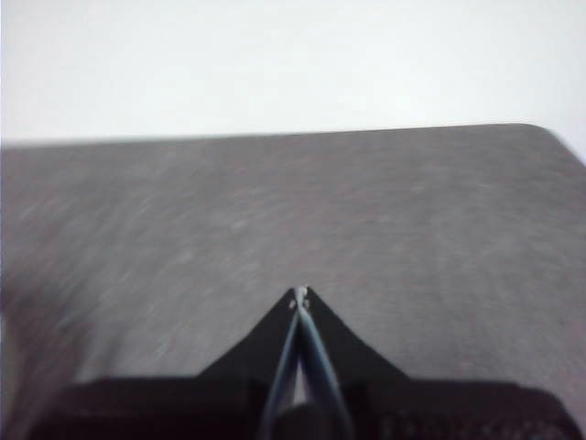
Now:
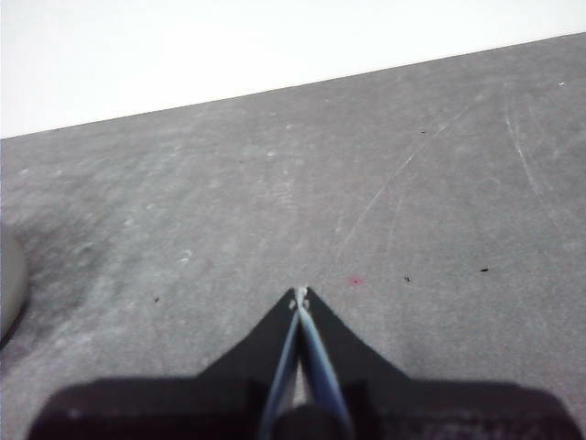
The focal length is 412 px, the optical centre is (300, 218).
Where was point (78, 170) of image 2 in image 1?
[47, 214]
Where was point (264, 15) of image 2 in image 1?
[237, 72]
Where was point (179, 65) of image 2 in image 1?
[149, 104]
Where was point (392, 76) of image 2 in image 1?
[348, 144]
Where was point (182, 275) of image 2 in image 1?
[166, 363]
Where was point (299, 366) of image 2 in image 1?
on the gripper
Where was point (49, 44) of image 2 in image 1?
[15, 68]
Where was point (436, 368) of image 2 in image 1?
out of view
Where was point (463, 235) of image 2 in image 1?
[396, 345]
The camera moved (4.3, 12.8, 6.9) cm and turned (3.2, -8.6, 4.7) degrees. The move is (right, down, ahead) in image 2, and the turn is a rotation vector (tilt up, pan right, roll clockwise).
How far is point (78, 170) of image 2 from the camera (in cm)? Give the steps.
Same point in image 1: (47, 214)
Lens distortion: small
Corrected for the turn = (47, 214) rotated by (-3.2, 8.6, -4.7) degrees = (126, 253)
Shift in y = 253 - 170 = 83 px
Pixels from centre = 253 - 218 = 35 px
Depth = (focal length * move down - pixels from centre * move ahead) / shift = (412 * 12.8 - 35 * 6.9) / 83 = (5273.6 - 241.5) / 83 = 5032.1 / 83 = 60.6 cm
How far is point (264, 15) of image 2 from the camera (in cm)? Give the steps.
Same point in image 1: (237, 72)
Lens distortion: small
Corrected for the turn = (237, 72) rotated by (-3.2, 8.6, -4.7) degrees = (289, 102)
Shift in y = 102 - 15 = 87 px
Pixels from centre = 102 - 218 = -116 px
Depth = (focal length * move down - pixels from centre * move ahead) / shift = (412 * 12.8 - (-116) * 6.9) / 87 = (5273.6 - (-800.4)) / 87 = 6074 / 87 = 69.8 cm
